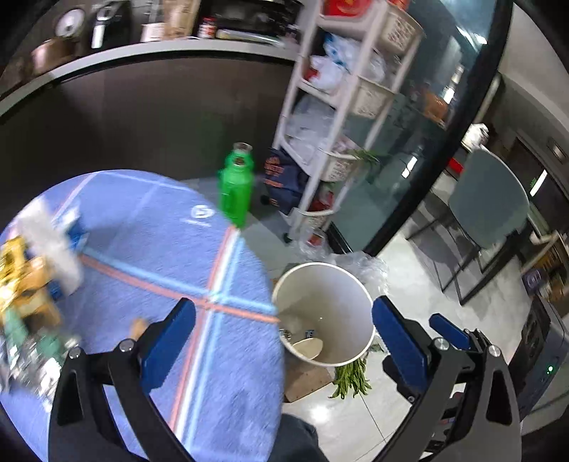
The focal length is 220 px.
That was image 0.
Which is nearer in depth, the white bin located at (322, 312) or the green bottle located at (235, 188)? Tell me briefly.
The nearer one is the white bin.
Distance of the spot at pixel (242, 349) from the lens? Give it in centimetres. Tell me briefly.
Depth: 19.8 cm.
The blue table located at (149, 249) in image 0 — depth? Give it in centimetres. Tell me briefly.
Around 24.1 cm.
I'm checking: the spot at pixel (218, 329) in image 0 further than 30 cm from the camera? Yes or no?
no
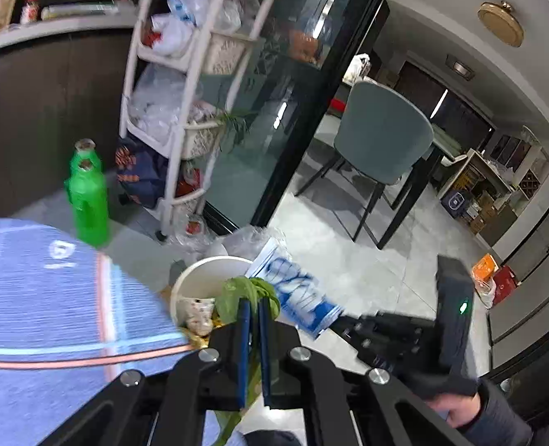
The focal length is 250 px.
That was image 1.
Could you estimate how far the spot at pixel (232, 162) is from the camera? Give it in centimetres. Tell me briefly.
94.8 cm, roughly.
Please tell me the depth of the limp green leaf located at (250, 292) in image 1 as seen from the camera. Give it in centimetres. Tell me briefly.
Somewhere near 12.4 cm.
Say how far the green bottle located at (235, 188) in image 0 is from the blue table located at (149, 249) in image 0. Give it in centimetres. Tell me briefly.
Straight line: 64.0 cm.
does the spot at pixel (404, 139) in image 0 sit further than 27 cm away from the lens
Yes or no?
yes
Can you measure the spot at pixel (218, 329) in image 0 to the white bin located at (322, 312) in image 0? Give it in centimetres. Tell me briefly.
About 35.4 cm.
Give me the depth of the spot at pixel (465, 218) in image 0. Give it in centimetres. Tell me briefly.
Looks like 98.5 cm.
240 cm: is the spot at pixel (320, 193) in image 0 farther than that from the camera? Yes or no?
no
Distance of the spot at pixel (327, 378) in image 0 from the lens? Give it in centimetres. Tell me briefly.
It's 49.6 cm away.
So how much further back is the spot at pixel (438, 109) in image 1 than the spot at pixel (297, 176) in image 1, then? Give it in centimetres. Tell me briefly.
227.1 cm, approximately.
